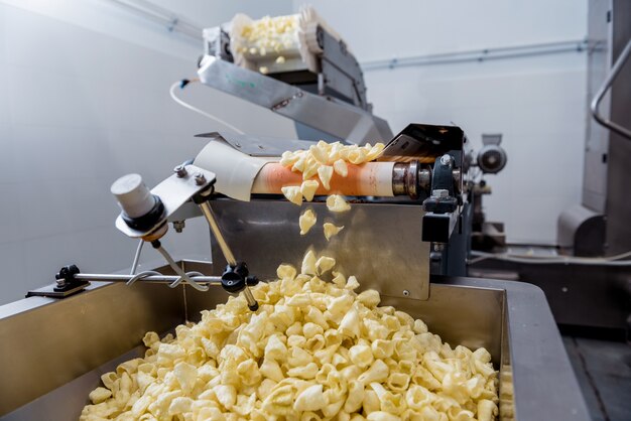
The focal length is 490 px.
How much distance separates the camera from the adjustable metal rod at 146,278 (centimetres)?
93.4 cm
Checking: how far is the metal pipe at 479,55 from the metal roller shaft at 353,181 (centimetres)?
307.3 cm
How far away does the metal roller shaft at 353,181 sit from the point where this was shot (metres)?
0.958 m
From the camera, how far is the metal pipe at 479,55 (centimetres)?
360.5 cm
